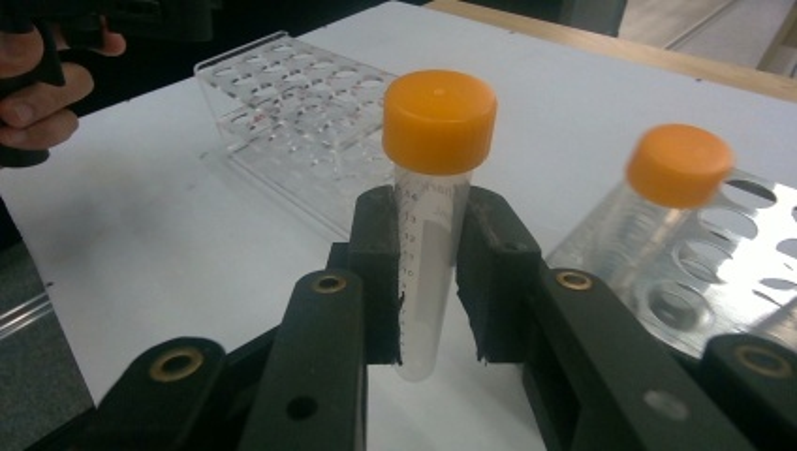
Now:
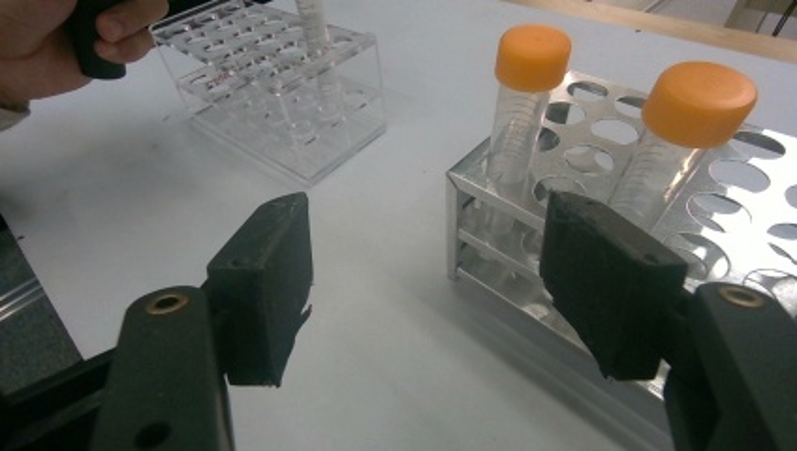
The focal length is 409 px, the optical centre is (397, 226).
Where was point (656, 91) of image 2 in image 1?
moved
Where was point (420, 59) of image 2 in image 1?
hidden
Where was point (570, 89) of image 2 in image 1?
hidden
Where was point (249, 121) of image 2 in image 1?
[291, 165]
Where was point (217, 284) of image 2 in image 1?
on the gripper
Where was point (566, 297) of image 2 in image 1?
on the gripper
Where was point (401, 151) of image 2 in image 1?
hidden
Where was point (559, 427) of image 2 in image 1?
out of view
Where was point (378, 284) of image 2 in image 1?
[436, 367]
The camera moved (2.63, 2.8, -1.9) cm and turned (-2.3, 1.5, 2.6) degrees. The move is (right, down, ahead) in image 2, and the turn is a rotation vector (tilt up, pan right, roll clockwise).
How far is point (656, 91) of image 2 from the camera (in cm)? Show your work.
Same point in image 1: it moved, so can't triangulate
Depth ~ 9.9 cm
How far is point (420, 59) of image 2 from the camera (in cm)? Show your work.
Same point in image 1: hidden, so can't triangulate
Depth ~ 38.2 cm
